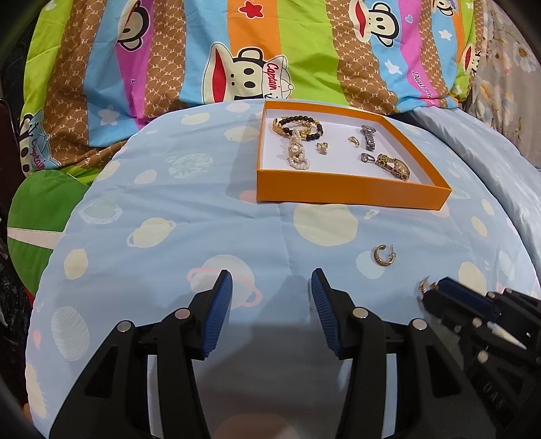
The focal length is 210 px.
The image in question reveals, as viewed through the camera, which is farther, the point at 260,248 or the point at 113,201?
the point at 113,201

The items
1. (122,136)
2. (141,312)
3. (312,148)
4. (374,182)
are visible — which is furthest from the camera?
(122,136)

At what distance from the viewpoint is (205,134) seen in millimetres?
268

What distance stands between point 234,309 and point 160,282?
56mm

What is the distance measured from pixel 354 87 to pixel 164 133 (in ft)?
1.48

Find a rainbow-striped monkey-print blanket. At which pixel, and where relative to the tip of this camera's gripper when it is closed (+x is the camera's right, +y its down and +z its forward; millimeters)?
(189, 61), offset (-196, -421, 240)

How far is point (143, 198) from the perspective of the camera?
181mm

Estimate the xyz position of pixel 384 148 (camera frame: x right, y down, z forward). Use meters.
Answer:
(0.174, -0.108, 0.267)

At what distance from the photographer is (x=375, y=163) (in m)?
0.23

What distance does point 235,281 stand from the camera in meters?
0.13

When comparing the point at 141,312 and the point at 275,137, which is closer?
the point at 141,312

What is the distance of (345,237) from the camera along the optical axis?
0.512 feet

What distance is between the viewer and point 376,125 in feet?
0.99

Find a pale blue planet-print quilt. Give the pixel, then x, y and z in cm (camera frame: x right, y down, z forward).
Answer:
(189,230), at (-6.4, 0.9, 15.8)

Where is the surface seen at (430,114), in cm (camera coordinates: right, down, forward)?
(42.3, -27.8, 37.4)

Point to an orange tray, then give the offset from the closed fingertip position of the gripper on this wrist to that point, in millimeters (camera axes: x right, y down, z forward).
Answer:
(352, 195), offset (72, -56, 40)

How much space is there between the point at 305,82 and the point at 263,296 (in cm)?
50.4

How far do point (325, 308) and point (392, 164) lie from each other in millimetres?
221

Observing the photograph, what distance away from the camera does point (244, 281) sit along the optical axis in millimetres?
131

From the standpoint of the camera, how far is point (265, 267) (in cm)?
13.9
